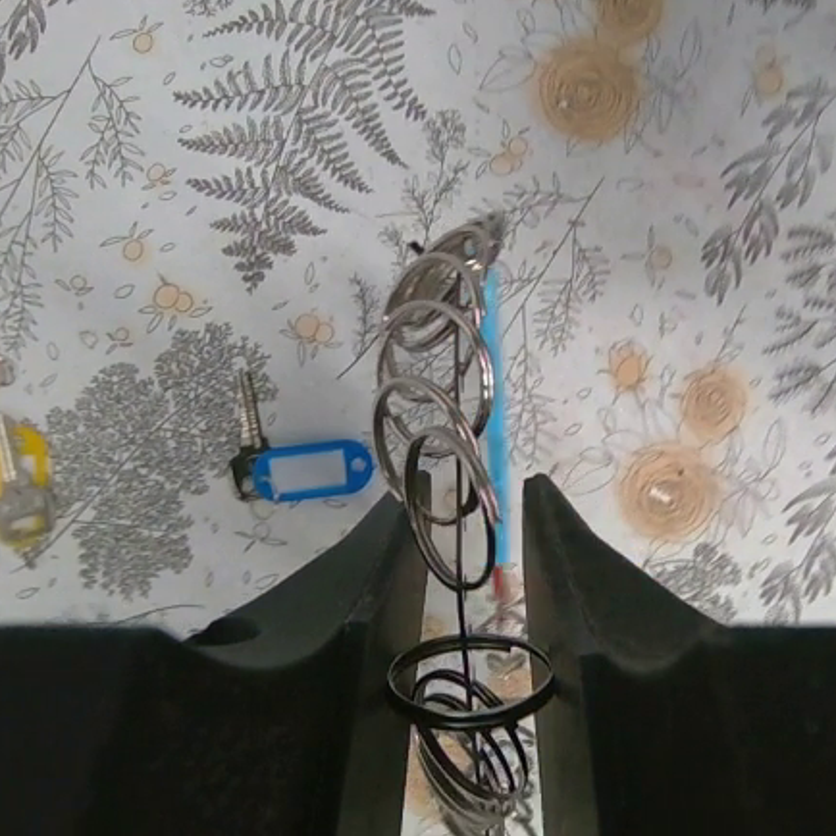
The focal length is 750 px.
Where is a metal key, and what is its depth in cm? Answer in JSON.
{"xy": [253, 444], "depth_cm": 30.7}
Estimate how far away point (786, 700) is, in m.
0.032
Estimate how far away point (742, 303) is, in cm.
31.3
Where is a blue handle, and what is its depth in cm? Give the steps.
Pixel: (357, 459)
Opposite edges: (309, 443), (315, 498)
Apparent size = √((315 - 309)² + (498 - 443)²) = 55 px
Physical size ≈ 2.3 cm
Depth = focal length · physical size / apparent size = 750 · 2.3 / 55 = 31.4 cm
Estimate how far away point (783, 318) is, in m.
0.313
